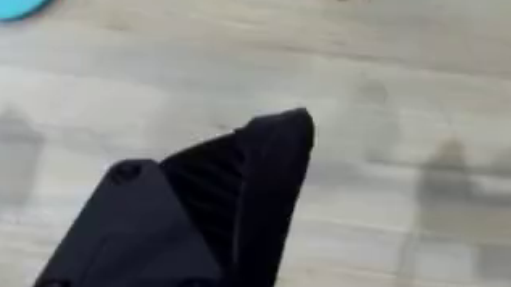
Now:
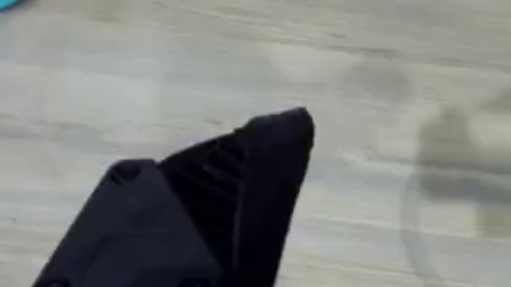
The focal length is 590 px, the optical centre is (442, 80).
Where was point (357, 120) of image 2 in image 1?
[358, 124]
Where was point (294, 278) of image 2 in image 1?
[294, 279]
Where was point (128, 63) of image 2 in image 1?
[137, 69]
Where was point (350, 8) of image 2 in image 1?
[355, 18]
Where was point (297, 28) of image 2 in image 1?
[302, 36]
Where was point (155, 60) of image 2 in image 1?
[164, 66]
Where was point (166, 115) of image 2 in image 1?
[173, 119]
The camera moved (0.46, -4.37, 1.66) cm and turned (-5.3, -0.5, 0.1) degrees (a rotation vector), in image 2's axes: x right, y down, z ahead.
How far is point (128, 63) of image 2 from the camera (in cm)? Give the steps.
Match in image 1: (137, 69)
Lens distortion: small
Corrected for the turn = (137, 69) rotated by (5.3, 0.5, -0.1) degrees = (142, 15)
Disparity in y = 15 - 63 = -48 px
Pixels from centre = 15 - 80 = -65 px
Depth = (focal length · move down - pixels from centre · move ahead) / disparity = (590 · (-4.37) - (-65) · 1.66) / (-48) = (-2578.3 - (-107.9)) / (-48) = -2470.4 / (-48) = 51.5 cm
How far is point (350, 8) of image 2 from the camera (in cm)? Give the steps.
Match in image 1: (355, 18)
Lens distortion: small
Corrected for the turn = (355, 18) rotated by (5.3, 0.5, -0.1) degrees = (359, -38)
Disparity in y = -38 - 8 = -46 px
Pixels from centre = -38 - 80 = -118 px
Depth = (focal length · move down - pixels from centre · move ahead) / disparity = (590 · (-4.37) - (-118) · 1.66) / (-46) = (-2578.3 - (-195.88)) / (-46) = -2382.42 / (-46) = 51.8 cm
